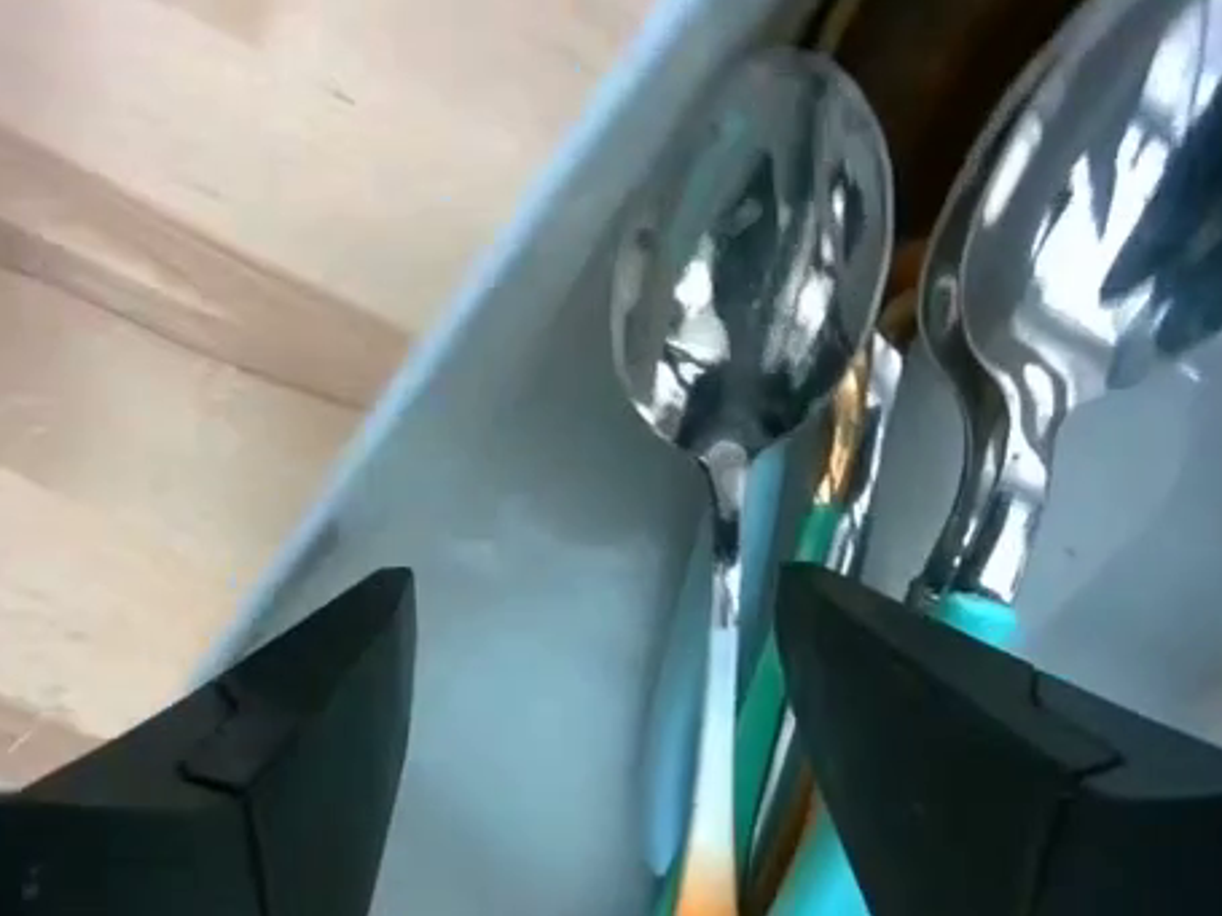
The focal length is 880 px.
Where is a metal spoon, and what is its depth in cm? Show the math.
Location: (1161, 146)
Edge pixels: (966, 168), (1214, 334)
Size in pixels = sqrt((1214 - 966)^2 + (334 - 168)^2) = 298 px
True size: about 3.9 cm
Distance from the camera = focal length * true size / size in pixels = 880 * 3.9 / 298 = 11.5 cm
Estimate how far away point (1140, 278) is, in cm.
11.2
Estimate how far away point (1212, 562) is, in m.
0.144
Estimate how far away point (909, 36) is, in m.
0.136
